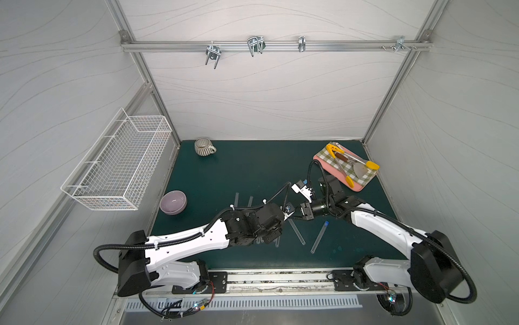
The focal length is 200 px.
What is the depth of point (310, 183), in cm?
74.3
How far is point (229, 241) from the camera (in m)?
0.487
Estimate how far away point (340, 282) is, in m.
0.746
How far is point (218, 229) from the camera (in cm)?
49.1
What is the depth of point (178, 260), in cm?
44.9
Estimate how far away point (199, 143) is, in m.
1.171
